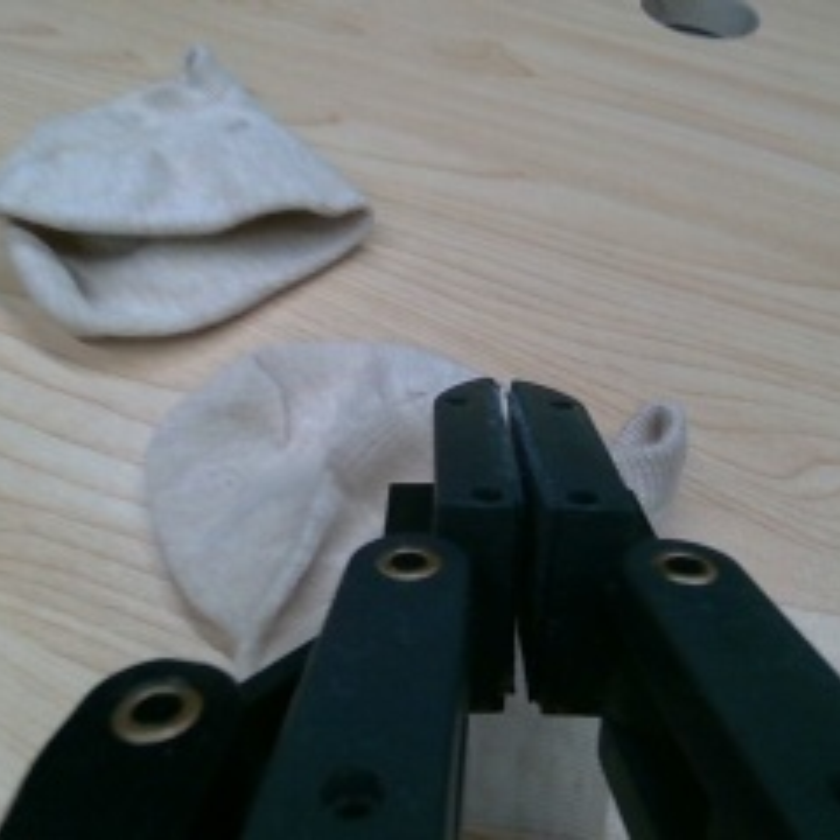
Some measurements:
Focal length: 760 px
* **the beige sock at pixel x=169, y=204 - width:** 8.3 cm.
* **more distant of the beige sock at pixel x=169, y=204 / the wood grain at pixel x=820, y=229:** The wood grain.
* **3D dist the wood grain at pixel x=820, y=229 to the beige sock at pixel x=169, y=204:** 18.9 cm.
